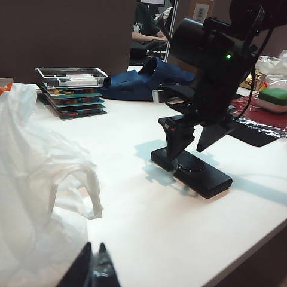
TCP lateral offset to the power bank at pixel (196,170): right: 13.8 cm
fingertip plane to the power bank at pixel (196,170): 32.9 cm
